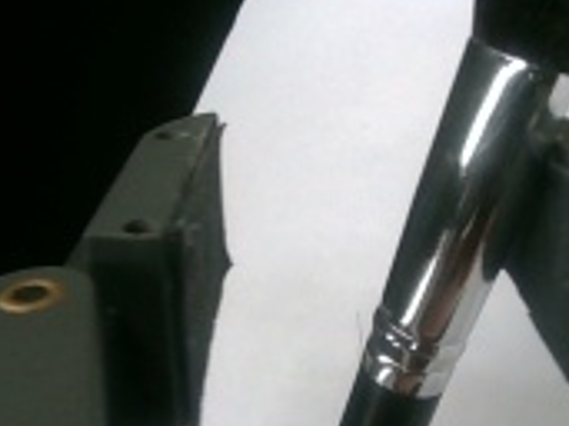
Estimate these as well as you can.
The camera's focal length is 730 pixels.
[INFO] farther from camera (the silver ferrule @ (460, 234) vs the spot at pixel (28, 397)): the silver ferrule @ (460, 234)
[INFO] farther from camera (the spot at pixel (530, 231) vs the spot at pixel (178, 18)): the spot at pixel (178, 18)
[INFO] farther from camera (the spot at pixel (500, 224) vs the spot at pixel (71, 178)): the spot at pixel (71, 178)
